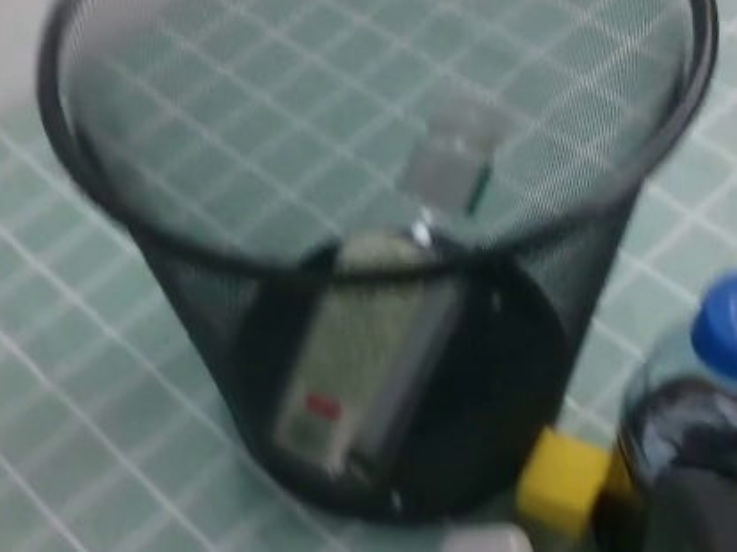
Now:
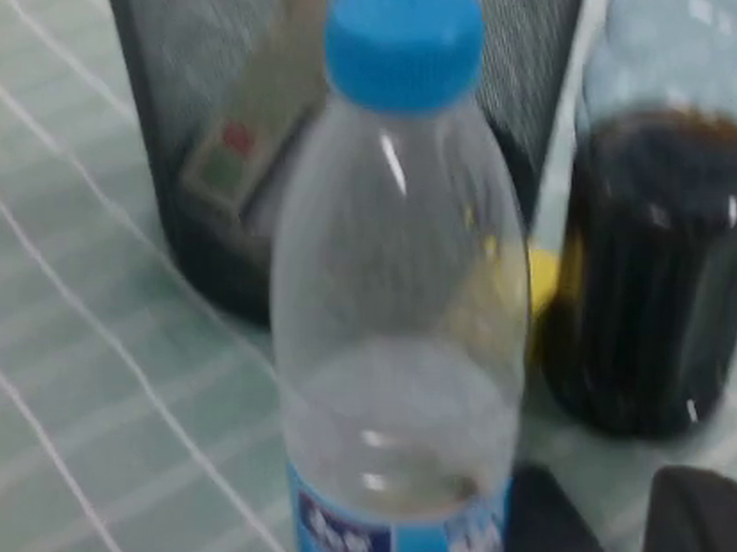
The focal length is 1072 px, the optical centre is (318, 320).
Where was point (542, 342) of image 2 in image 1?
[591, 524]
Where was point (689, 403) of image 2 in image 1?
out of view
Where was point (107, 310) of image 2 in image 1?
[211, 523]
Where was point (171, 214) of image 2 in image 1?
[250, 441]
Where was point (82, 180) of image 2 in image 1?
[148, 371]
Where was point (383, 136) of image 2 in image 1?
out of view
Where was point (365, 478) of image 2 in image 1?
out of view
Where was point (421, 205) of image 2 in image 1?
out of view
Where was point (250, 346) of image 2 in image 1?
[341, 545]
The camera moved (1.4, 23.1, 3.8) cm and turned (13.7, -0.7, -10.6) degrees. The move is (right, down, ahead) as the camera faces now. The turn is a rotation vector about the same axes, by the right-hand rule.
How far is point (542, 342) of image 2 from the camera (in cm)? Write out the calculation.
Same point in image 1: (591, 524)
Lens distortion: small
With the camera's turn undone = (591, 524) rotated by (-13.7, 0.7, 10.6) degrees = (558, 862)
Shift in y = 862 - 342 = 520 px
Pixels from centre = 862 - 320 = 542 px
Depth = (focal length * move down - pixels from centre * move ahead) / shift = (1072 * 23.1 - 542 * 3.8) / 520 = (24763.2 - 2059.6) / 520 = 22703.6 / 520 = 43.7 cm
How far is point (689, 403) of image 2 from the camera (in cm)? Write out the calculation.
Same point in image 1: out of view, so can't triangulate
Depth ~ 41.1 cm
